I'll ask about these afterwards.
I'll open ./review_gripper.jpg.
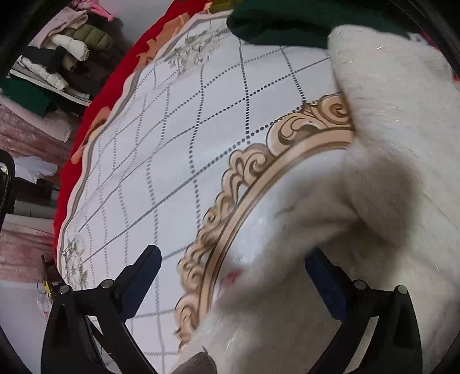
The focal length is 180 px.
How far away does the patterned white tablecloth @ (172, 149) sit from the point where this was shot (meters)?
about 0.169 m

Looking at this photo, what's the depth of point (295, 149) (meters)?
about 0.123 m

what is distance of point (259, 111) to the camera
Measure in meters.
about 0.142 m

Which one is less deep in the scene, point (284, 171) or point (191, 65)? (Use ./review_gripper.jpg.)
point (284, 171)

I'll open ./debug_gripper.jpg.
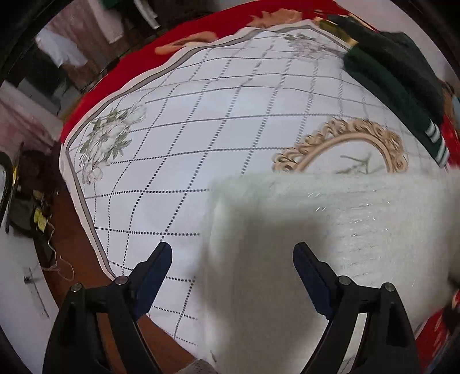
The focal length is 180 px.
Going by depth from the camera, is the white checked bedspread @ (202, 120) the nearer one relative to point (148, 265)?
nope

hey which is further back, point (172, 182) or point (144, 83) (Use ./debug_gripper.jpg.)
point (144, 83)

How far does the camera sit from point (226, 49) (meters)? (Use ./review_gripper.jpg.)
about 0.184 m

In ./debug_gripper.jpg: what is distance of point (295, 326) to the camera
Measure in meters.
about 0.125 m

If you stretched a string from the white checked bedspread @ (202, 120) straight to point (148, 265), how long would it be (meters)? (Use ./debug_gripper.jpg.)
about 0.172 m

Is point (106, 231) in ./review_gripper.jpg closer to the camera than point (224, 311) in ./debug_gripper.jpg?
nope

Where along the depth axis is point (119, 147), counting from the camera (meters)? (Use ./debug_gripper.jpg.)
about 0.200 m

